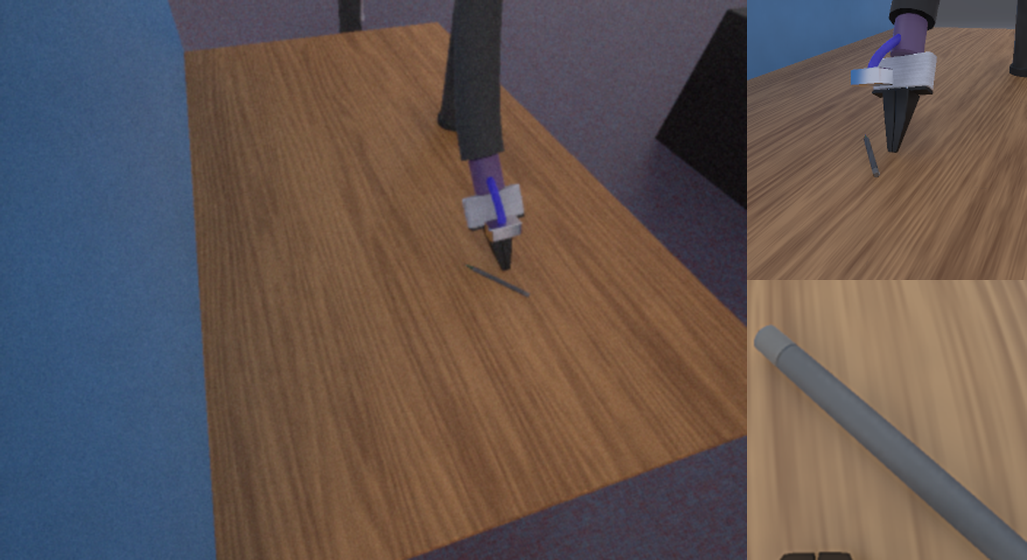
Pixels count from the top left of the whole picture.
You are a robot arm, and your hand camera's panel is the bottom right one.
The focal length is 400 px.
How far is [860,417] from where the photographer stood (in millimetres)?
100

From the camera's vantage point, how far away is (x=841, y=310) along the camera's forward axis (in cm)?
12.3

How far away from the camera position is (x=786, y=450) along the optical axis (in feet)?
0.36

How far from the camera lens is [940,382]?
0.11 meters

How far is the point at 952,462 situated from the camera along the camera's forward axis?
10.3cm
